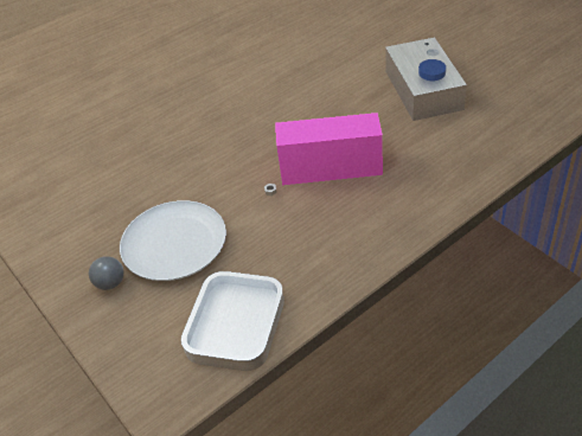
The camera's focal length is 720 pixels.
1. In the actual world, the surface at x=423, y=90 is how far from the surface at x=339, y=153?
19.0 cm
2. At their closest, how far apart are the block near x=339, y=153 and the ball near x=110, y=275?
25.2 cm
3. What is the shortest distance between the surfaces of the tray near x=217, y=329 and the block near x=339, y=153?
18.4 cm
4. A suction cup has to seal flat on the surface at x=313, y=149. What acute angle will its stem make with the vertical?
90 degrees
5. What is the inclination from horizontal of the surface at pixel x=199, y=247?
0 degrees
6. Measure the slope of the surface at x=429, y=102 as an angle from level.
90 degrees
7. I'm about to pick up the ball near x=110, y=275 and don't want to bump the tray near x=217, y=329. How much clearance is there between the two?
10.8 cm
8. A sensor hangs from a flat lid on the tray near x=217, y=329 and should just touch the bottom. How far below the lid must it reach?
1.7 cm
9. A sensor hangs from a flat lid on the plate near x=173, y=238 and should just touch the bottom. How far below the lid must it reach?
1.3 cm
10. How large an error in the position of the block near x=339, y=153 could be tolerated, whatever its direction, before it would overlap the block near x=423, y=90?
9.2 cm
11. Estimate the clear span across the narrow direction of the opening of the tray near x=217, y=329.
8.9 cm
